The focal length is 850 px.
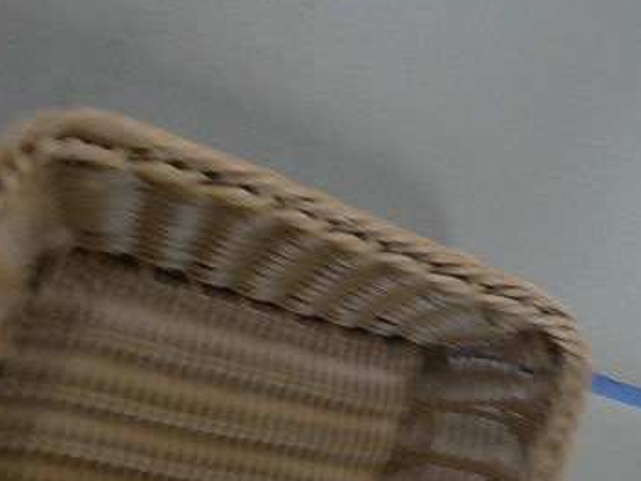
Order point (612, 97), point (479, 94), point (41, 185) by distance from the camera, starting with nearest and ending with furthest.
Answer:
point (41, 185), point (479, 94), point (612, 97)

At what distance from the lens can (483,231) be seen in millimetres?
392

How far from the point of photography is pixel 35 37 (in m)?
0.291

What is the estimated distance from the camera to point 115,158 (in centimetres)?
24.2

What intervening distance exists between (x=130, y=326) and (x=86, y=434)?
4.0 cm

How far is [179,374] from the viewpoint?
31.7cm

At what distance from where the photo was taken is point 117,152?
243mm

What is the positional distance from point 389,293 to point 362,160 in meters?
0.066

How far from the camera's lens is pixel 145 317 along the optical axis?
308 mm

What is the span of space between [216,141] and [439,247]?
0.096 meters

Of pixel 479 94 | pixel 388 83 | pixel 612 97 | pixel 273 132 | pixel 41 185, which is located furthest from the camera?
pixel 612 97

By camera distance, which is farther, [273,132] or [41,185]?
[273,132]

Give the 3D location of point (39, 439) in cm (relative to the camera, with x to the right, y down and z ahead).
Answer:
(-9.7, 6.8, 29.5)

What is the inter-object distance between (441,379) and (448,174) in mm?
89

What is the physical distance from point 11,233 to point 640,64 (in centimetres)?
32.2

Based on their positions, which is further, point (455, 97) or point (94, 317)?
point (455, 97)

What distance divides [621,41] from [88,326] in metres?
0.292

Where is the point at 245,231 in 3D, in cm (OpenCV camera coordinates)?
(-2.5, -0.3, 28.1)

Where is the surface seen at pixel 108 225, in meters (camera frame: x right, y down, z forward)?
(-0.070, -0.005, 0.280)

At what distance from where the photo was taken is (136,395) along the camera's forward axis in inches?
12.19

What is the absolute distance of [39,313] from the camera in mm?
289

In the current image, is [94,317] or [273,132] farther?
[273,132]

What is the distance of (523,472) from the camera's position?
335 mm
